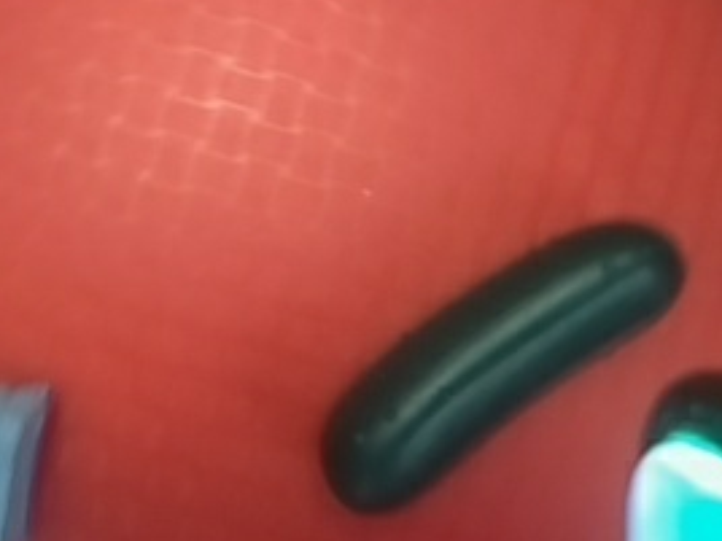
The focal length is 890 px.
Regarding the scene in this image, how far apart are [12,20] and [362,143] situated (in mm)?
71

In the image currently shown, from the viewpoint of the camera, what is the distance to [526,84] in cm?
17.5

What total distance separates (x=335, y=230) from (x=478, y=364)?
0.123 feet

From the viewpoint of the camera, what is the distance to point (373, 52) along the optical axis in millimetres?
171

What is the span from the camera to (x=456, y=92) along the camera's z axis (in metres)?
0.173

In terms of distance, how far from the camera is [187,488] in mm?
170

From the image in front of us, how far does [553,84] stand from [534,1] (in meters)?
0.017

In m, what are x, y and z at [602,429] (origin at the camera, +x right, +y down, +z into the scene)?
(0.047, 0.031, 0.178)

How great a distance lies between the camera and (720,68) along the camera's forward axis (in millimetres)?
179

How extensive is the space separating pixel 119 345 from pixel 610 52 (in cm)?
11.2

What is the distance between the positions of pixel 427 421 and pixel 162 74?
0.081 metres

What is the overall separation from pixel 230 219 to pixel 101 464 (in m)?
0.052

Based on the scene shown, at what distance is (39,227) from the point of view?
0.165 meters

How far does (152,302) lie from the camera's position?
16.8cm

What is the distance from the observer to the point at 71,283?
0.167m

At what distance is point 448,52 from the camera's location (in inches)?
6.81

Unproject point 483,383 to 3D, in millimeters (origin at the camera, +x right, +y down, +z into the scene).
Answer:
(21, 20, 159)

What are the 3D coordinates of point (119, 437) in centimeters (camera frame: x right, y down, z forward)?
(-4.5, 3.2, 16.9)
